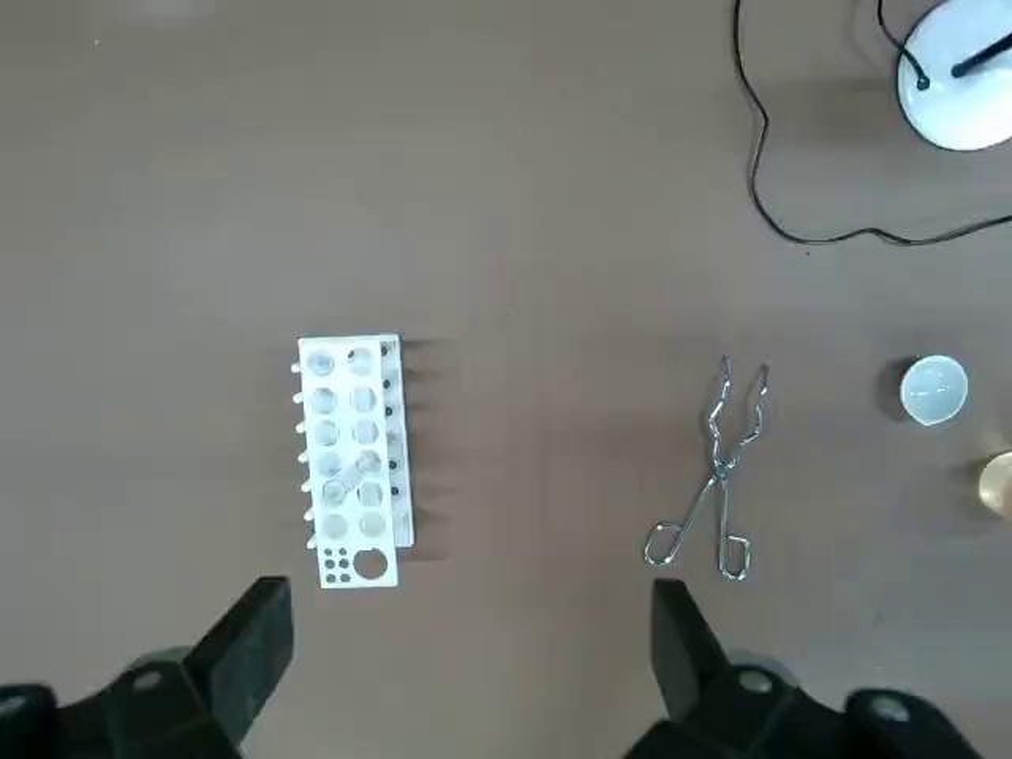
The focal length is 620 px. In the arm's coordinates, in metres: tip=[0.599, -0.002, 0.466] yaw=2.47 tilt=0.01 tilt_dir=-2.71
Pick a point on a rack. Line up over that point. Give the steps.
Rack: at (356, 459)
Where the gripper would land: (506, 384)
Offset right in the picture ≈ -0.129 m
Offset up in the picture ≈ -0.055 m
Picture right, in the arm's axes = (cos(yaw), sin(yaw)) = (cos(2.47), sin(2.47)) = (-0.783, 0.622)
Picture up, in the arm's axes = (-sin(yaw), cos(yaw)) = (-0.622, -0.783)
Move = offset right × picture right + offset up × picture up = -0.129 × (-0.783, 0.622) + (-0.055) × (-0.622, -0.783) = (0.135, -0.037) m
Target = tip + move = (0.599, -0.002) + (0.135, -0.037) = (0.734, -0.039) m
Length of the move = √(0.135² + (-0.037)²) = 0.140 m
Lined up before moving (within 0.02 m)? 0.140 ≥ 0.02, so no
